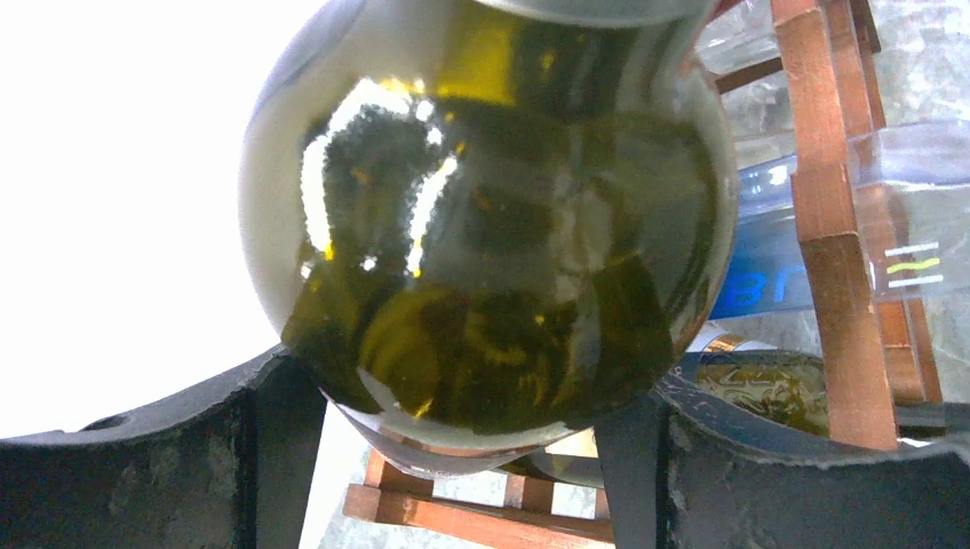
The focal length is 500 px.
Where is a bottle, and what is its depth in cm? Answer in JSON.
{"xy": [490, 176], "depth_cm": 6.6}
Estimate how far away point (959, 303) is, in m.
0.319
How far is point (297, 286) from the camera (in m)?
0.078
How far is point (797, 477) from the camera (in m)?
0.050
